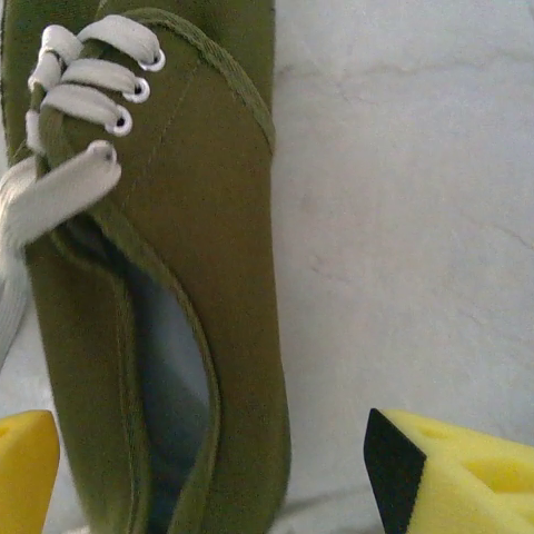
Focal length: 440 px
<question>To get the tool pointing straight at the shoe, which way do I go and by how much? Reply in plain English.</question>
<answer>0.8 inches to the left and 1.5 inches up to line up with the shoe.</answer>
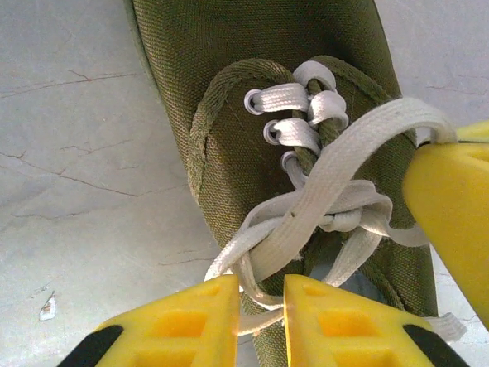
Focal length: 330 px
<question>To get the tool pointing straight at the small pale scrap, which way do I go and by how much? Reply in plain English.</question>
<answer>3.4 inches to the left and 1.4 inches down to line up with the small pale scrap.</answer>
